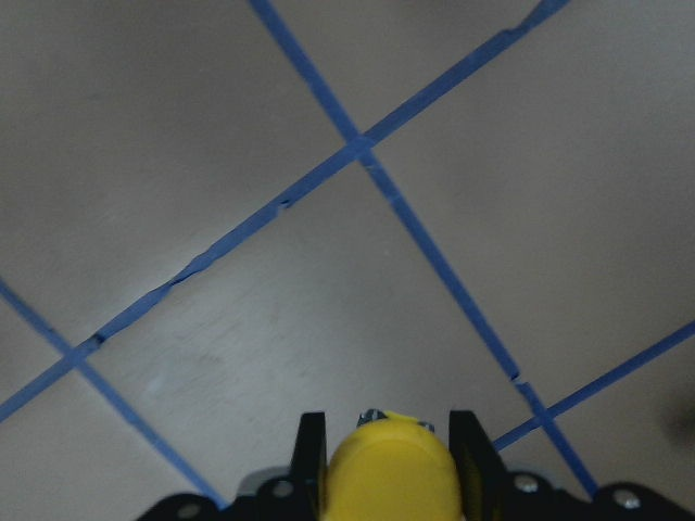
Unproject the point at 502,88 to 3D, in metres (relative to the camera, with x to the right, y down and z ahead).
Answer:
(0.090, -0.102, 0.299)

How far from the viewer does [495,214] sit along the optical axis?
1.062 feet

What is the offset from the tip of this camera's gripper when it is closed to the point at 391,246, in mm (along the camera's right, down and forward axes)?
(15, -67, 169)

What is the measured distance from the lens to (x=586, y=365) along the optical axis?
0.361 metres

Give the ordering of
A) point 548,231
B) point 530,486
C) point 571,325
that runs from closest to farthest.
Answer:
point 530,486, point 548,231, point 571,325

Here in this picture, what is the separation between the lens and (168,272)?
1.087ft

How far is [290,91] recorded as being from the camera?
29.7 cm

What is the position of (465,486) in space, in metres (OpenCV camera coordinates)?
(0.031, 0.062, 0.138)

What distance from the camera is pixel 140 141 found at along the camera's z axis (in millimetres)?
304

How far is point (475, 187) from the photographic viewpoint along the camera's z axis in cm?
31.8

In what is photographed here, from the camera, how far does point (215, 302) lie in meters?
0.339

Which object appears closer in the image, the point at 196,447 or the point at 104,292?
the point at 104,292

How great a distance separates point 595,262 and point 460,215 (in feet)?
0.321

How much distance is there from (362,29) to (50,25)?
0.176 meters

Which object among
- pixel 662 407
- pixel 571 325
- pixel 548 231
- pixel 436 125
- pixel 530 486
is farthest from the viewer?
pixel 662 407

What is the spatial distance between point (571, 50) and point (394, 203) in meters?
0.135

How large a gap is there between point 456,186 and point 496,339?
0.113 metres

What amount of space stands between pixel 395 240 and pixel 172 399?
0.196 m

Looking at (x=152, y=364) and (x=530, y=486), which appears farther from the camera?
(x=152, y=364)

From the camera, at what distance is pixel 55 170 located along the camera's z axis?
12.16 inches

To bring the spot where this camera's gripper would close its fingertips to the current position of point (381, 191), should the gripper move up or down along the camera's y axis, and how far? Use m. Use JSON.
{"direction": "up", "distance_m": 0.101}

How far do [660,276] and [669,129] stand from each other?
0.097m

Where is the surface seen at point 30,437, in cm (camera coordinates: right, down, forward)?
(-23.4, 13.0, 36.9)

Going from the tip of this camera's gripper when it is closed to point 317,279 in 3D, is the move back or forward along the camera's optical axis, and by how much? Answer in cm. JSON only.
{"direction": "forward", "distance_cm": 17.5}

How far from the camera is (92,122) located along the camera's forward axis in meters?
0.300

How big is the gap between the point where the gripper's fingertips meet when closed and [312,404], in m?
0.214
